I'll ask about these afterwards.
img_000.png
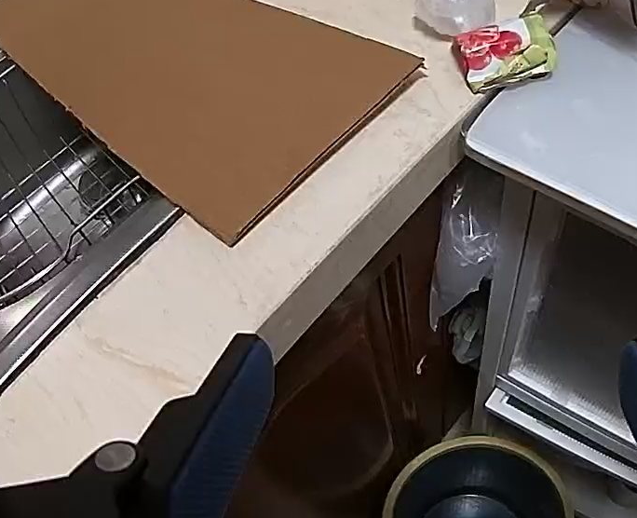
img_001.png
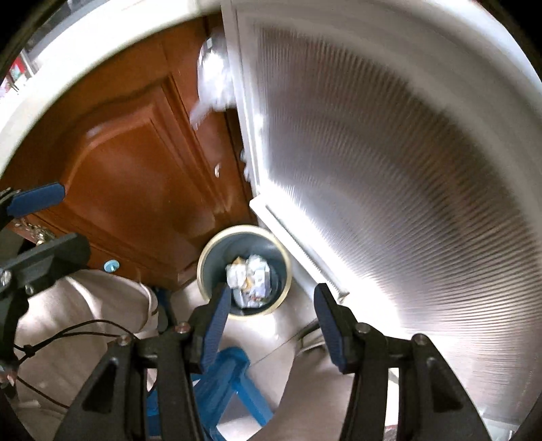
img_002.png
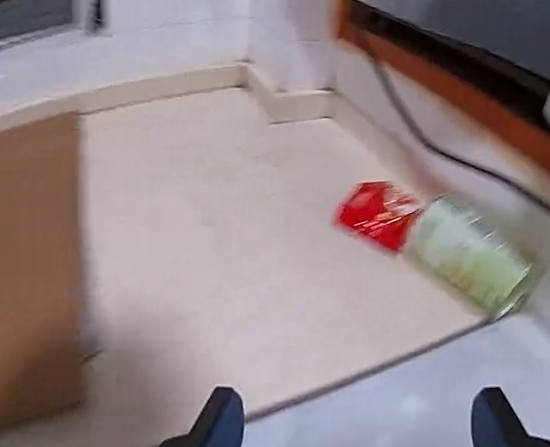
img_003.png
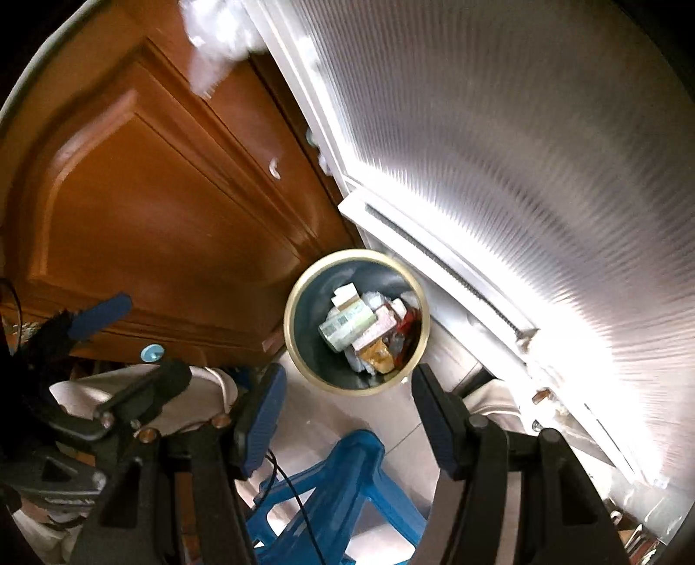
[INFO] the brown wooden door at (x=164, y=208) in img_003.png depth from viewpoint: 19.6 centimeters.
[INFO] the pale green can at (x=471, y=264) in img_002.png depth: 32.9 centimeters.
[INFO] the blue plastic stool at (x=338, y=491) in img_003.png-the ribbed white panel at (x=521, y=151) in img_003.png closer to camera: The ribbed white panel.
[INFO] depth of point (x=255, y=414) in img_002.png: 27.9 centimeters.
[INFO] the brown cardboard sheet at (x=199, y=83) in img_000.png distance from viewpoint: 35.9 centimeters.
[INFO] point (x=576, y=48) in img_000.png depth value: 34.0 centimeters.
